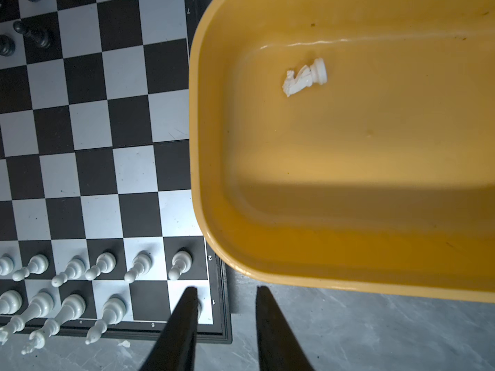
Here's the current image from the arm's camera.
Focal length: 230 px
how to center the jaws on the white knight located at <302, 79>? left or right, up or down, how much
In cm, please.
5.9 cm right; 6.3 cm up
What left-right shift would put the TCP in line with the yellow tray located at <369, 270> in cm?
8.5 cm right
How much further along its pointing direction must the tool tip go to reach the level of the white knight located at <302, 79> in cm?
approx. 11.9 cm
How far does the yellow tray located at <369, 270> lie from the point of view of this shot in cm?
approx. 13.7 cm
